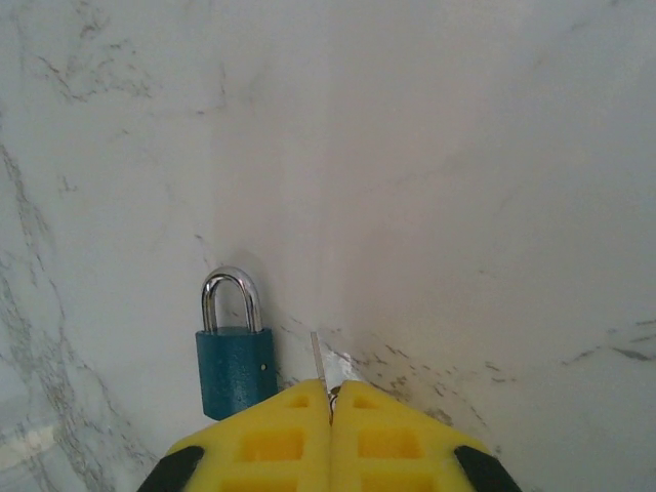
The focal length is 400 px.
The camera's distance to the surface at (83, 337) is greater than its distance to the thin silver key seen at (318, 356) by 2.4 inches.
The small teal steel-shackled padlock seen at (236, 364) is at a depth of 4.2 inches.
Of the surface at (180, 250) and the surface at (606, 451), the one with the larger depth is the surface at (180, 250).
